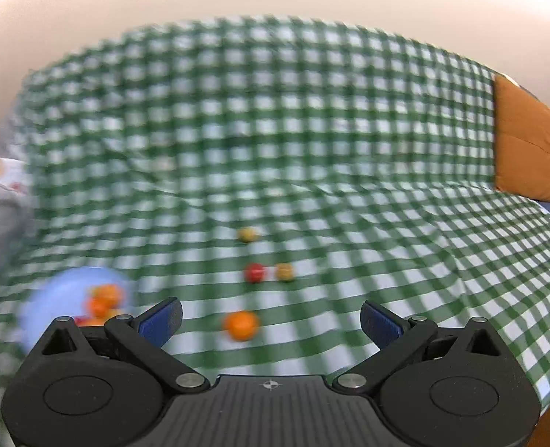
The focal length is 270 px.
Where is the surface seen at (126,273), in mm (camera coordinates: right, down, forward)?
(-248, 82, 405)

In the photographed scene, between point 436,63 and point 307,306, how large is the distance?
767mm

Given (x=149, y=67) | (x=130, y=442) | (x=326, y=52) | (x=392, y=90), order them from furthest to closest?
(x=392, y=90) → (x=326, y=52) → (x=149, y=67) → (x=130, y=442)

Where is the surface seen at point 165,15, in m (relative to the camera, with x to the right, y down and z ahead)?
(-0.308, -0.597, 0.567)

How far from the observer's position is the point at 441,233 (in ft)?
1.641

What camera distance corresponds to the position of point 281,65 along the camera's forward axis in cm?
56.3

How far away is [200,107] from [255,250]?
1.157 ft

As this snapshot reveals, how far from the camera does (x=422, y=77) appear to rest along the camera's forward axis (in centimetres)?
61.0

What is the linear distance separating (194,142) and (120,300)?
39.0 cm

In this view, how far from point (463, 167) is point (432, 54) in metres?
0.359

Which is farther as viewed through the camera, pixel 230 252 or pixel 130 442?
pixel 230 252

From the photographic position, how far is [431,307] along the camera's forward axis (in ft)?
1.131

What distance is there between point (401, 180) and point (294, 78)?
380mm

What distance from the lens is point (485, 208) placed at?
598 millimetres

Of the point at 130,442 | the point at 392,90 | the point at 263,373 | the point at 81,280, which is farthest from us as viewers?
the point at 392,90

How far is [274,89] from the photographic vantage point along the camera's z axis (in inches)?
22.87

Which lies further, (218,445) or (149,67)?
(149,67)

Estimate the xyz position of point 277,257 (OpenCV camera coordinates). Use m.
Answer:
(0.004, 0.055, 0.448)

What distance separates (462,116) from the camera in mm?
660

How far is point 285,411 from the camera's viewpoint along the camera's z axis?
0.046 m

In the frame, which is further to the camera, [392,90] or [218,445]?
[392,90]

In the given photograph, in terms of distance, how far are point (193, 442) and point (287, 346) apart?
29.4cm

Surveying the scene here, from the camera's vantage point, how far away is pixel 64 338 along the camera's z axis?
66 mm
